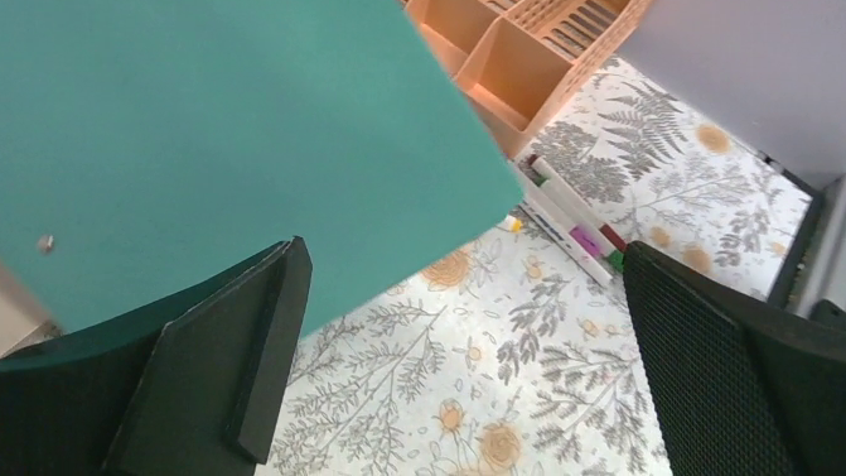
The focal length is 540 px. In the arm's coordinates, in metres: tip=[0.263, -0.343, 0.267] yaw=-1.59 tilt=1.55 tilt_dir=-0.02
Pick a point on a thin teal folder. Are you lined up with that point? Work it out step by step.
Thin teal folder: at (198, 106)
Where the gripper would land, going straight down: (359, 450)
Offset right in the picture ≈ -0.104 m
Offset up in the picture ≈ 0.094 m
Picture right, in the arm's axes = (cos(yaw), sin(yaw)) = (cos(-1.59), sin(-1.59)) = (-0.019, -1.000)
Picture up, in the arm's axes = (-sin(yaw), cos(yaw)) = (1.000, -0.019)
Move = offset right · picture right + offset up · picture up = -0.104 · (-0.019, -1.000) + 0.094 · (1.000, -0.019) = (0.096, 0.102) m
Target = tip + move = (0.263, -0.343) + (0.096, 0.102) = (0.359, -0.241) m
Length of the move = √(0.096² + 0.102²) = 0.140 m
Lined up (within 0.02 m)? 0.140 ≥ 0.02, so no
